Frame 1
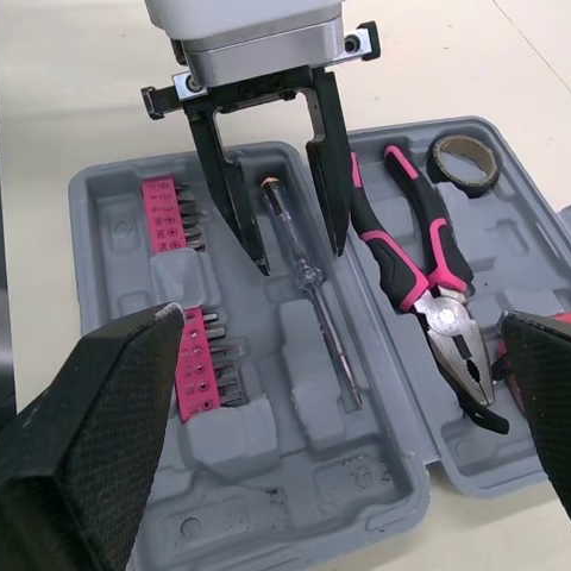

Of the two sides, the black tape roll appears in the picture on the right.
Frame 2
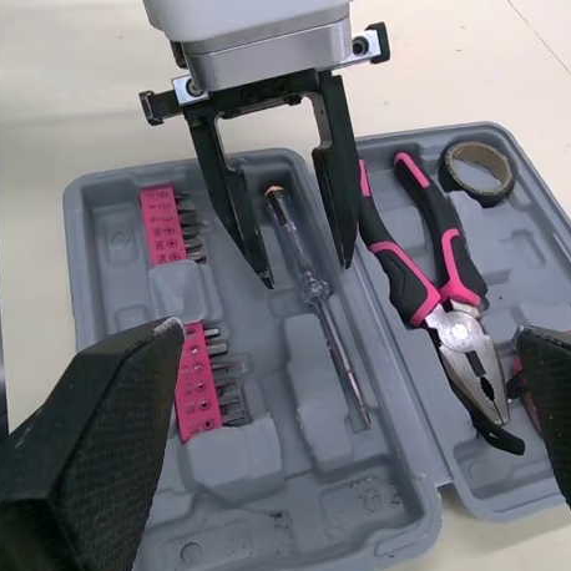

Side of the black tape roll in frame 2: right.
